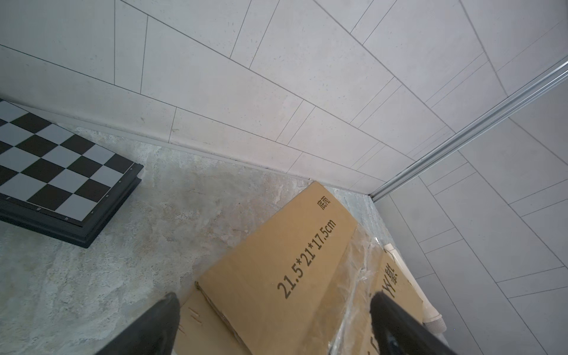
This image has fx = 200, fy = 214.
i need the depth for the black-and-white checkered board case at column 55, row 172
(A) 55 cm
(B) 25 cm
B
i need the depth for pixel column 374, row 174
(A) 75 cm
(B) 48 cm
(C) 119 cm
A
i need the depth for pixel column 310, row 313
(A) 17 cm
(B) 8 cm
A
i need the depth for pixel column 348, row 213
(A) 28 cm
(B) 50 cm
A
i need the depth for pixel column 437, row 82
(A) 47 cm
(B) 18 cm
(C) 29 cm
A
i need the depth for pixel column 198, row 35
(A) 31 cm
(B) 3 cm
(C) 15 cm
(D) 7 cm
A
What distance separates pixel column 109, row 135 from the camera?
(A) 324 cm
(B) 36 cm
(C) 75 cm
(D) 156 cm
B
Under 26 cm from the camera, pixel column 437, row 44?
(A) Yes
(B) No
B
